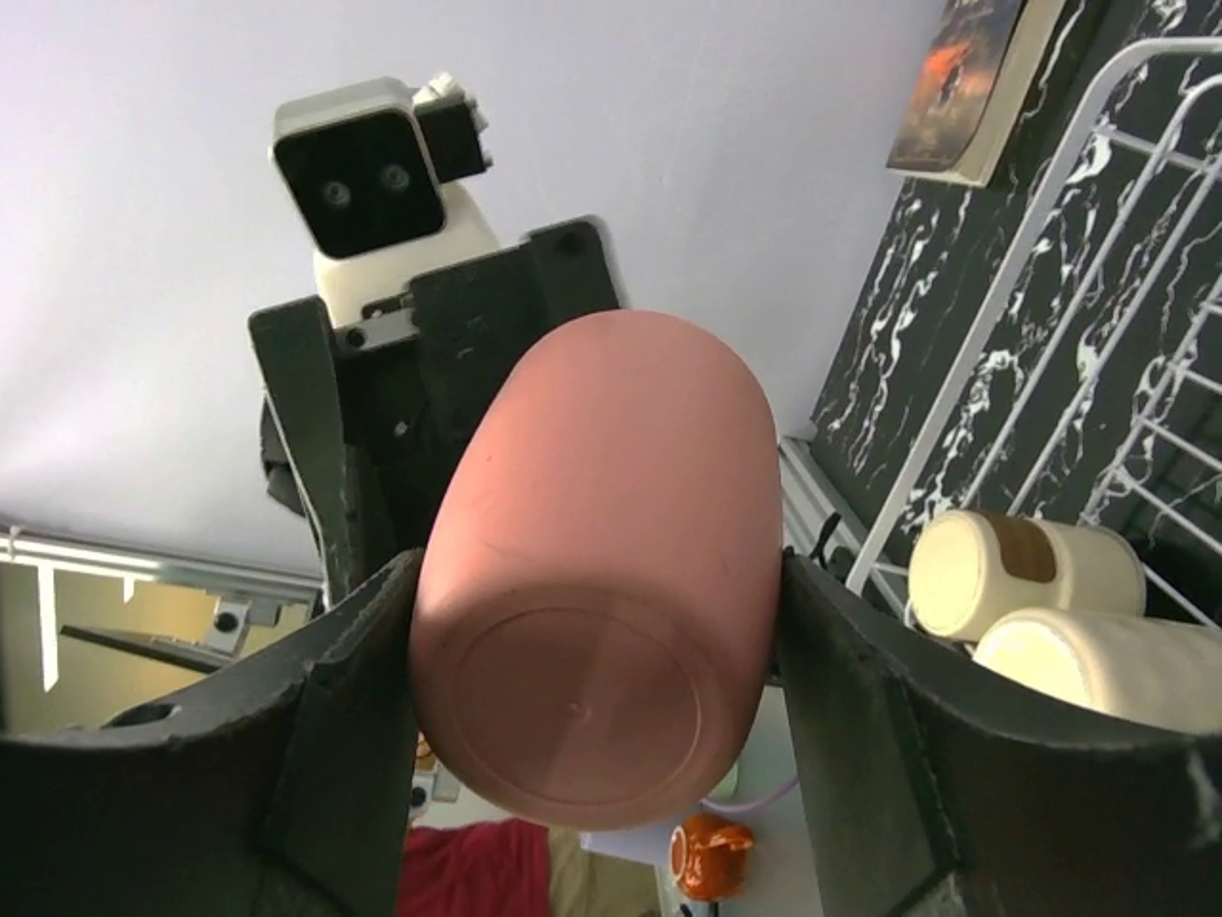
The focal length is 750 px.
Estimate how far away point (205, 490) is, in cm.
81.2
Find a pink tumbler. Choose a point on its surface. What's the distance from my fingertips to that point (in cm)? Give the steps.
Where the fingertips would meet: pixel (609, 564), depth ≈ 14.9 cm
Pink tumbler: pixel (600, 574), depth ≈ 10.5 cm
Forward = object depth - fingertip depth = 10.5 - 14.9 = -4.4 cm
Right of the fingertips ≈ -0.1 cm
Down from the fingertips ≈ -0.4 cm
Distance = √(forward² + right² + down²) = √((-4.4)² + (-0.1)² + (-0.4)²) = 4.4 cm
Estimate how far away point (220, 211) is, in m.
0.69
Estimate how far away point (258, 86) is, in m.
0.65
